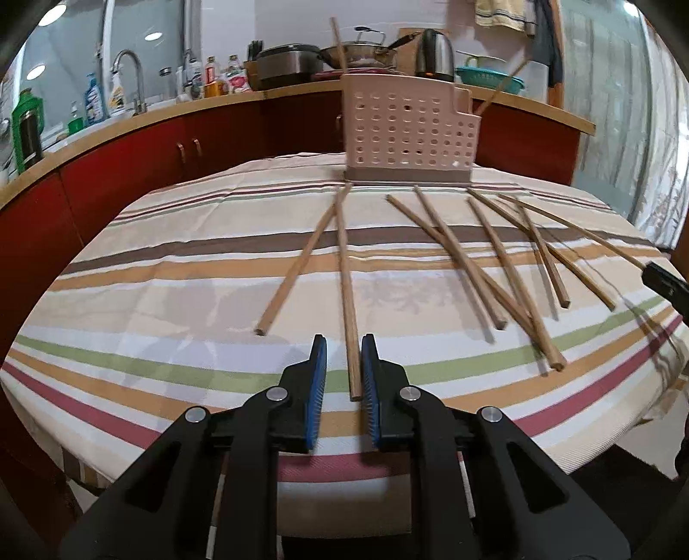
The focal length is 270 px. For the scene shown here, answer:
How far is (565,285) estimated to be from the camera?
0.165 metres

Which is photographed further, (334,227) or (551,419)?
(334,227)

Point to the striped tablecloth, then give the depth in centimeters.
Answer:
[172, 302], 16.3 centimeters

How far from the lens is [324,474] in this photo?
0.273 feet

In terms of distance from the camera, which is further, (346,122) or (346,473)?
(346,122)

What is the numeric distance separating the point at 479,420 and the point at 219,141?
0.946 meters

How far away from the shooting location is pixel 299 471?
8.4 centimetres

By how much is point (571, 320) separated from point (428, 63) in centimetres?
91.8

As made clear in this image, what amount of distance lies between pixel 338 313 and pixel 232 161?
2.872 ft

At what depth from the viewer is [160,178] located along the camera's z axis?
57.8 cm

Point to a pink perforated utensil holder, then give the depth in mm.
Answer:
(408, 129), 286 mm

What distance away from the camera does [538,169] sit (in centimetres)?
57.9

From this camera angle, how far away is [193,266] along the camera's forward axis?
197 millimetres

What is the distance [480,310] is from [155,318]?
217mm

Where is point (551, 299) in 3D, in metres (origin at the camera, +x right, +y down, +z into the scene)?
(0.154, 0.015, 0.154)

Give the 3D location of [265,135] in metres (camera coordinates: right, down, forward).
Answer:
(-0.315, -0.569, 0.913)

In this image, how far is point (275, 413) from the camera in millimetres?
70

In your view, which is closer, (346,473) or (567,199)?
(346,473)

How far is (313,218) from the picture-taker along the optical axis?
25.4 centimetres
